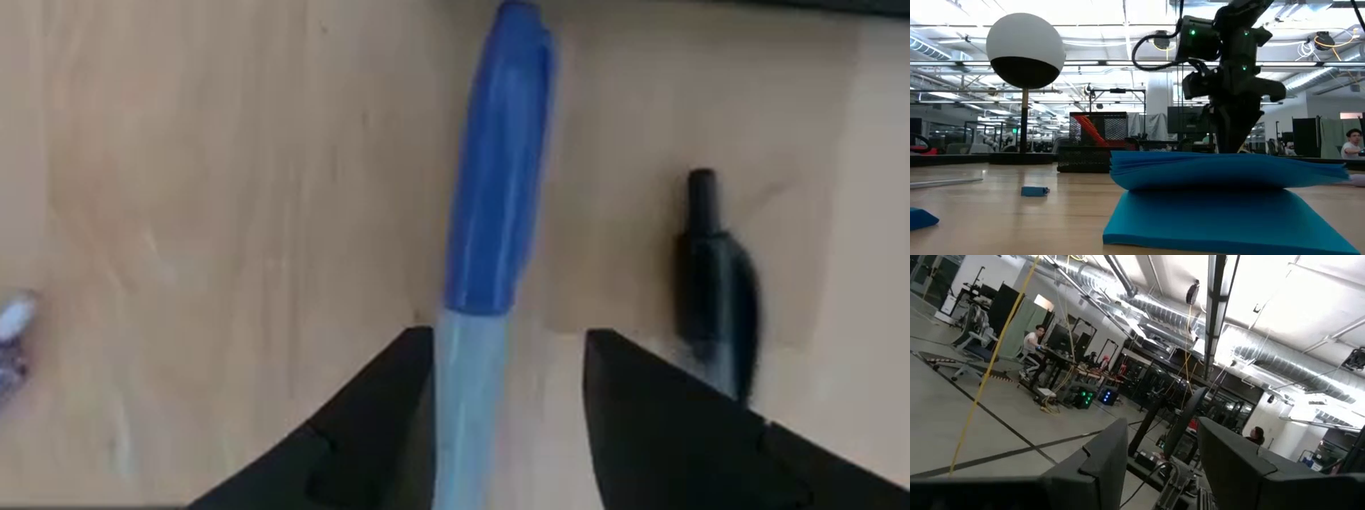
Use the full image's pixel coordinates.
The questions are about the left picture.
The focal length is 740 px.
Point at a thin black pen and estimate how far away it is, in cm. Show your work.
Position in the image: (716, 299)
Edges: (676, 287), (758, 287)
Size in pixels = 758 - 676 = 82 px
Actual size ≈ 1.4 cm
Depth = focal length · actual size / size in pixels = 740 · 1.4 / 82 = 12.6 cm
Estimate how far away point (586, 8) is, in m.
0.13
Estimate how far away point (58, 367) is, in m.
0.14
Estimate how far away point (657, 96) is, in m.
0.13
